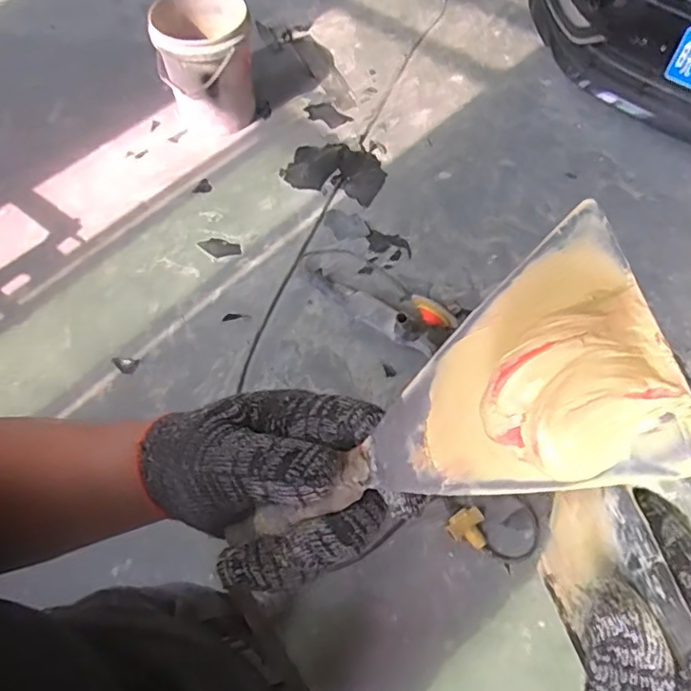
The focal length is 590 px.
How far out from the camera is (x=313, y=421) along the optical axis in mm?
253

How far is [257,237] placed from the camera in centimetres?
176.7

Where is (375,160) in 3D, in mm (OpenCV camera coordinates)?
(97, -598, 1919)

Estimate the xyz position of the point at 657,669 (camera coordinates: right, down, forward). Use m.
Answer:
(0.090, 0.094, 0.172)

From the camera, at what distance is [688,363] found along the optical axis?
1.53 meters

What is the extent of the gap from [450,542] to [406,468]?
3.889 ft

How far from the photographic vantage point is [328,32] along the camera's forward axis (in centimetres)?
228.2

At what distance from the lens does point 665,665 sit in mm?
172

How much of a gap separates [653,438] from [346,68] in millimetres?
2303

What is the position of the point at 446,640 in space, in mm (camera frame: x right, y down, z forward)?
(214, 622, 1256)

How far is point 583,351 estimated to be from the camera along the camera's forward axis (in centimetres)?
16.3

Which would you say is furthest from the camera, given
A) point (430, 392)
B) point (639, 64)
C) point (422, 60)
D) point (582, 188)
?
point (422, 60)

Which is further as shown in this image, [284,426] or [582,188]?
[582,188]

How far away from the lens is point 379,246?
1.74 metres

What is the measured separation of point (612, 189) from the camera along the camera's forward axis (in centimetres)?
190.8

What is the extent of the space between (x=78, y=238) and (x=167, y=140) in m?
0.50

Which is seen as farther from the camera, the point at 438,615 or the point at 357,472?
the point at 438,615

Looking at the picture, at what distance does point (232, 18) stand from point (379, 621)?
1779mm

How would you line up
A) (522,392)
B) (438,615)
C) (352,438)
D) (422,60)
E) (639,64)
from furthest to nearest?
(422,60) > (639,64) > (438,615) > (352,438) > (522,392)

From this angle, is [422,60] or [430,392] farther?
[422,60]

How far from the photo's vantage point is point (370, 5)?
228.7cm

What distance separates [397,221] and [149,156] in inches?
35.46

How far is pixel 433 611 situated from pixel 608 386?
4.118 feet
